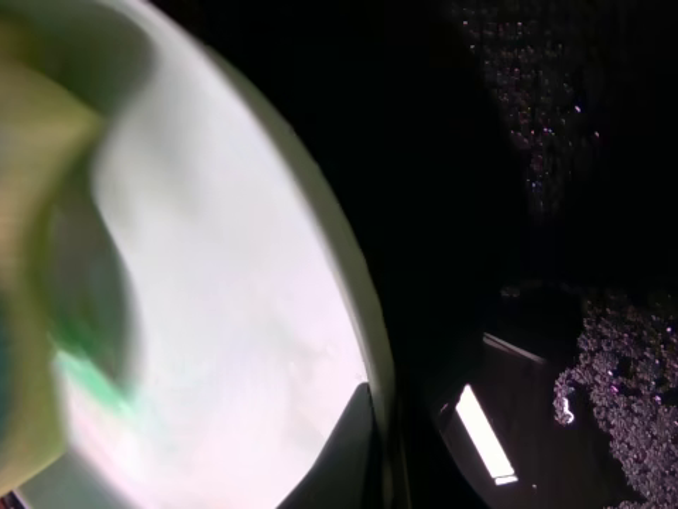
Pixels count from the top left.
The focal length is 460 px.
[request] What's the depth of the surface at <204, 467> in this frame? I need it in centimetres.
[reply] That's 15.6 cm.
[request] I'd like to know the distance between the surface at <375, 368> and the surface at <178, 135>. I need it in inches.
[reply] It's about 3.2 in.
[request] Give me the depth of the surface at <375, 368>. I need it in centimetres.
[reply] 8.6 cm from the camera.
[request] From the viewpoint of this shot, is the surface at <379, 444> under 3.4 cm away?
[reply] no
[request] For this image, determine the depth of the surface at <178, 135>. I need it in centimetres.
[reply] Close to 12.4 cm.
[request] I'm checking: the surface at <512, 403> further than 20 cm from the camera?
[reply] no
